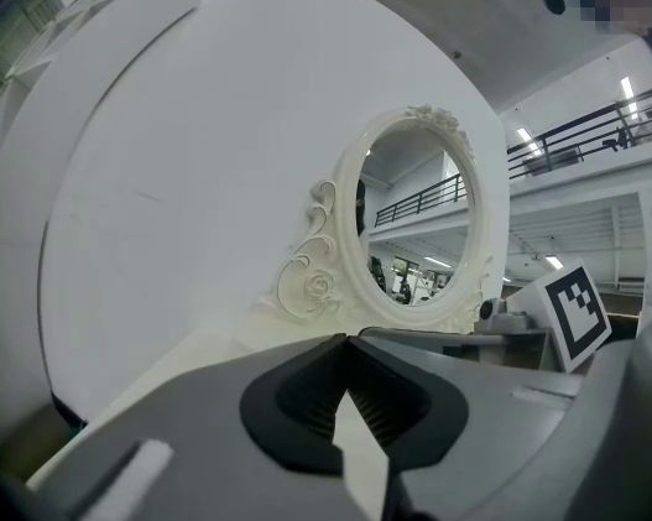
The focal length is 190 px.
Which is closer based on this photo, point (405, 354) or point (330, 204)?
point (405, 354)

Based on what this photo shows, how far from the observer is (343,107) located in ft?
1.471

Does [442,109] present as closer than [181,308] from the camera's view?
No

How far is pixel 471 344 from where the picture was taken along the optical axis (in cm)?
9.2

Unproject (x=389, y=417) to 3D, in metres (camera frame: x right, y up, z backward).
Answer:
(0.028, -0.075, -0.071)

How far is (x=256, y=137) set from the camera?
1.342ft

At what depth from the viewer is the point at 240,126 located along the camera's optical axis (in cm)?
39.9

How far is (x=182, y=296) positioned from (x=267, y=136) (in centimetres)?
43.8

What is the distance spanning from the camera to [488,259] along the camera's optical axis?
0.504 m

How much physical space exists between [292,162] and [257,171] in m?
0.088

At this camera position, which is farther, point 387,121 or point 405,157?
point 405,157

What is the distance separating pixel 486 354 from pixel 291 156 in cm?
50.6

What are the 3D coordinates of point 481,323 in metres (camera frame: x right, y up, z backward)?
(0.139, -0.060, -0.132)

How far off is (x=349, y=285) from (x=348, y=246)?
0.089m

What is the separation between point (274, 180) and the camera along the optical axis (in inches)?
16.63

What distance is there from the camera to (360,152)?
0.413 m

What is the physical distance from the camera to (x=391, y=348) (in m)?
0.092

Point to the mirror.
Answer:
[416,222]
